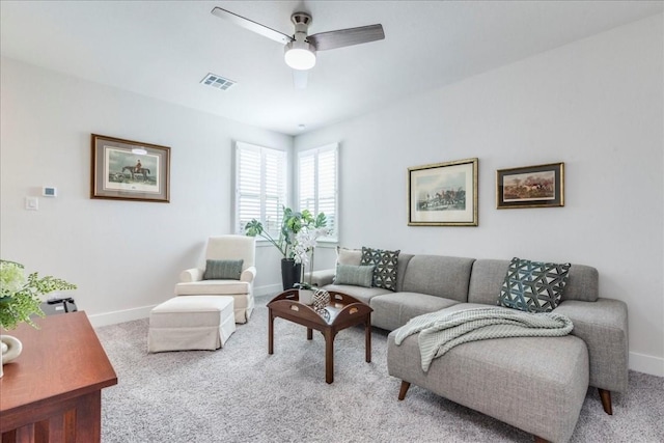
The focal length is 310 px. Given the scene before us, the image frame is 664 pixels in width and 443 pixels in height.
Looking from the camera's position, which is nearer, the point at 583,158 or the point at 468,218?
the point at 583,158

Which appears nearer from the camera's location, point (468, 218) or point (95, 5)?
point (95, 5)

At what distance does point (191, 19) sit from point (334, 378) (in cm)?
299

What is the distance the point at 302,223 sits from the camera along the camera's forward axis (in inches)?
197

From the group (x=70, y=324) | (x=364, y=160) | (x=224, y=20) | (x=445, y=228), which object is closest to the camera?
(x=70, y=324)

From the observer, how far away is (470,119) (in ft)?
11.4

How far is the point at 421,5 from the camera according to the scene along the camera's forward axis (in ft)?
7.59

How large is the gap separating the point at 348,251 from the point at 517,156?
2.16m

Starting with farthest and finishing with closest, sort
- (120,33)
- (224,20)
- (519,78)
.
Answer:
(519,78), (120,33), (224,20)

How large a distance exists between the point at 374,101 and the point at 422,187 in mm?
1294

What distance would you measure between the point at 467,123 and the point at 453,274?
1674mm

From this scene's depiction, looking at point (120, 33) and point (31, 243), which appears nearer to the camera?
point (120, 33)

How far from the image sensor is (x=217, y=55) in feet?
9.78

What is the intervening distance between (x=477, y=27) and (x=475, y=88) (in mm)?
950

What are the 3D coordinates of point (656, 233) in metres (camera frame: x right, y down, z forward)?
(2.52, 0.10, 2.44)

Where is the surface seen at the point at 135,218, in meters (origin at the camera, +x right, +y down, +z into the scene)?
(-2.44, -0.04, 3.91)

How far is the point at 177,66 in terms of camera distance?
126 inches

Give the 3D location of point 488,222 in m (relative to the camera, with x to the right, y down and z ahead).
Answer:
(1.67, 0.01, 3.36)

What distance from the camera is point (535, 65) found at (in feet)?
9.89

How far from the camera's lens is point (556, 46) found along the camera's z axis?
9.38 feet

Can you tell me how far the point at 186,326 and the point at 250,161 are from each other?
9.43 ft

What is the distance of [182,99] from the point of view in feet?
13.3

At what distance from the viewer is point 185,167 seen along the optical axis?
4.34 metres
